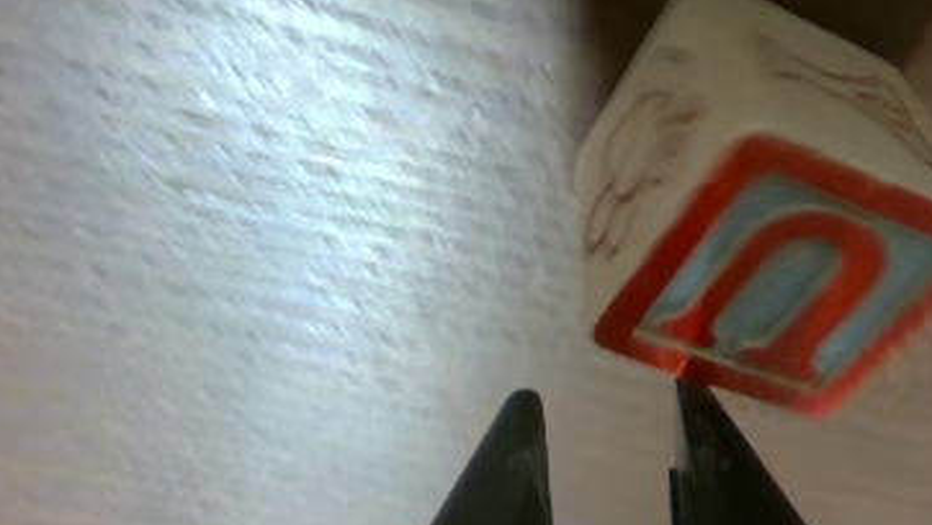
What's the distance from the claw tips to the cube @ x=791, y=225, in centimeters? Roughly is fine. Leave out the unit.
4
